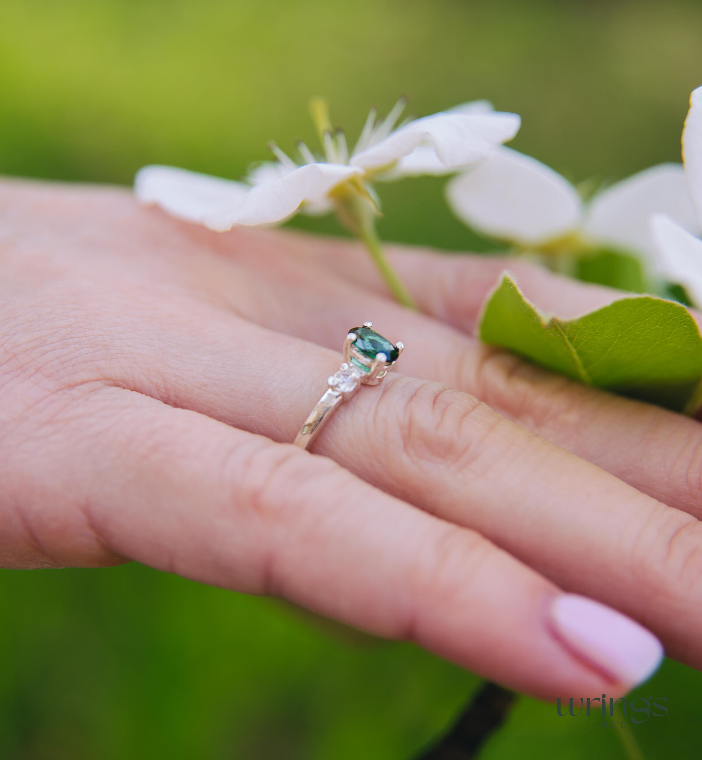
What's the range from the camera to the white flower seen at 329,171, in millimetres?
123 millimetres
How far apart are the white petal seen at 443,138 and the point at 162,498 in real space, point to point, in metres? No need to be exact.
0.05 metres
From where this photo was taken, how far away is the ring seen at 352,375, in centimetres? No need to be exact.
13 centimetres
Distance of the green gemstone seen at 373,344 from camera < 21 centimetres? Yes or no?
Yes
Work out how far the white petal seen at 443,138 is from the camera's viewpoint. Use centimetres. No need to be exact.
12 centimetres
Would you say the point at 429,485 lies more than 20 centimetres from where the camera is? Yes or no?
No
